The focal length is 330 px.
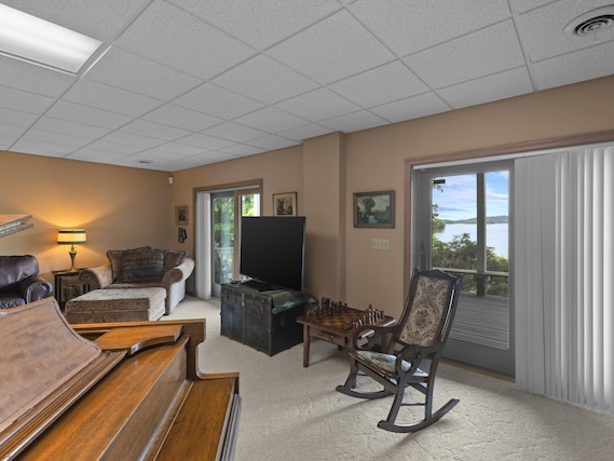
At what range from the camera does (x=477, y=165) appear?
294 cm

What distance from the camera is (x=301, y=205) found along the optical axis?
4320 mm

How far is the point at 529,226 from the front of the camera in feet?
8.46

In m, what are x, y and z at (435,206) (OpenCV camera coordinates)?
(1.29, -0.24, 3.22)

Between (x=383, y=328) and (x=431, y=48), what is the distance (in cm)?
200

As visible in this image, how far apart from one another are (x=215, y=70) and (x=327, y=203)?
194cm

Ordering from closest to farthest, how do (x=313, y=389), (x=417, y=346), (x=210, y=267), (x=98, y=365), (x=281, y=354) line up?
(x=98, y=365)
(x=417, y=346)
(x=313, y=389)
(x=281, y=354)
(x=210, y=267)

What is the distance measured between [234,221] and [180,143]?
5.57 ft

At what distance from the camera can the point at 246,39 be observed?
1819mm

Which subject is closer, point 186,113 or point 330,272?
point 186,113

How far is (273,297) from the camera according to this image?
11.4ft

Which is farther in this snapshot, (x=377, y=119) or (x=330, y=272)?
(x=330, y=272)

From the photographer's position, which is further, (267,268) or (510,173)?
(267,268)

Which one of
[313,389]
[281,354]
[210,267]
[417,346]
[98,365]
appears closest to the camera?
[98,365]

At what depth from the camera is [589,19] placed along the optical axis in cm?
161

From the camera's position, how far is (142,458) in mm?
893

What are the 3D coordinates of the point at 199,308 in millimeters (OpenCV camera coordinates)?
(-1740, 1256, 5309)

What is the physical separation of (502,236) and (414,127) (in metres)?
1.30

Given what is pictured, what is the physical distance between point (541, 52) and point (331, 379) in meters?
2.84

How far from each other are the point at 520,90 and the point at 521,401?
2.39 m

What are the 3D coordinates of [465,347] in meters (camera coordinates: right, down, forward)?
(1.52, 1.11, 3.06)

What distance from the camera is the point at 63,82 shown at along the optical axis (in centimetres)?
239

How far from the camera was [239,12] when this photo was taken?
1.59 m
